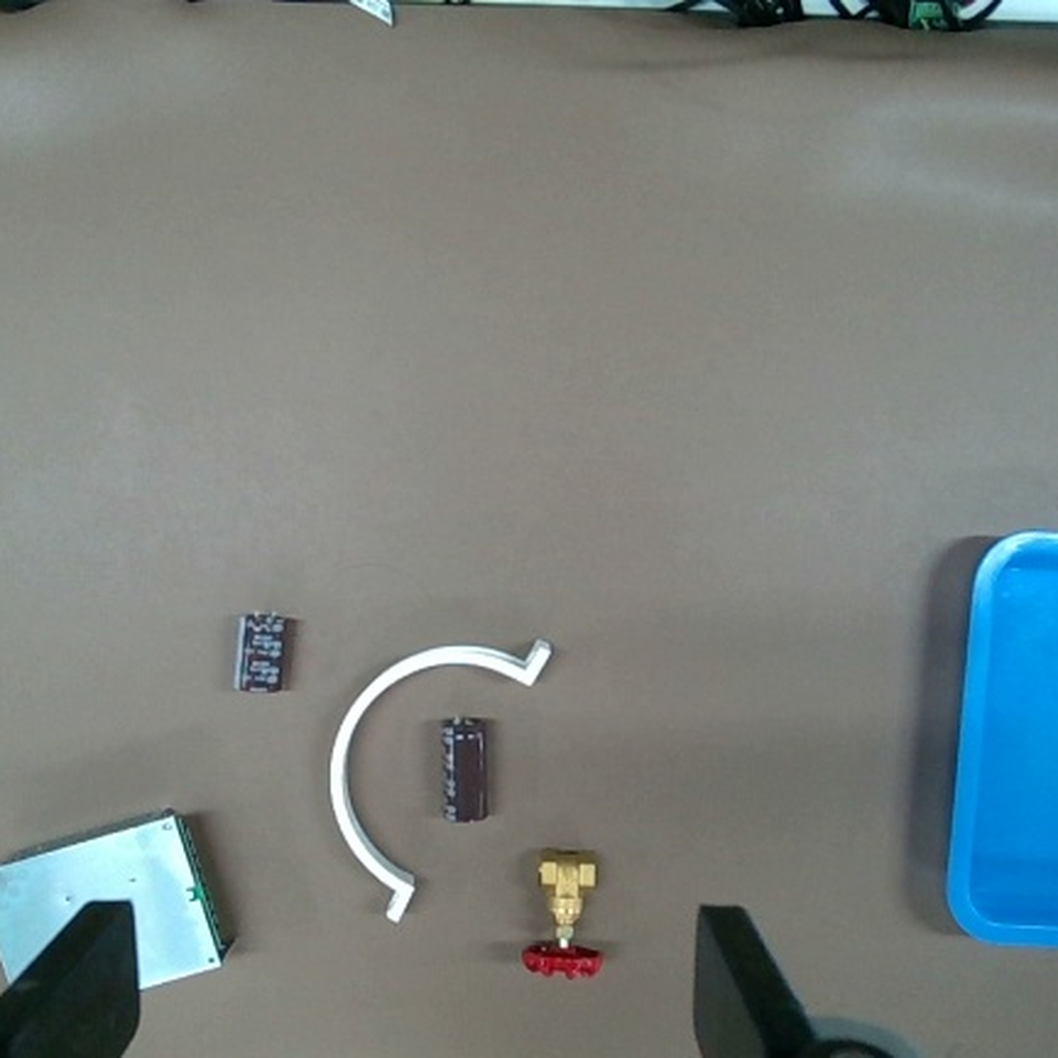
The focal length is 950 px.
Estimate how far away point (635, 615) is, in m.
0.615
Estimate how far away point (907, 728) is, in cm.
62.1
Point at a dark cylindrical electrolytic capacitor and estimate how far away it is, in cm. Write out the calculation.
Pixel: (464, 735)
Edges: (463, 718), (466, 821)
Apparent size = √((466 - 463)² + (821 - 718)²) = 103 px
Actual size ≈ 6.4 cm
Distance from the camera = focal length × actual size / apparent size = 950 × 6.4 / 103 = 59.0 cm
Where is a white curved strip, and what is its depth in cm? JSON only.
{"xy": [525, 672], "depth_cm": 59.0}
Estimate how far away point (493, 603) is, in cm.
61.3
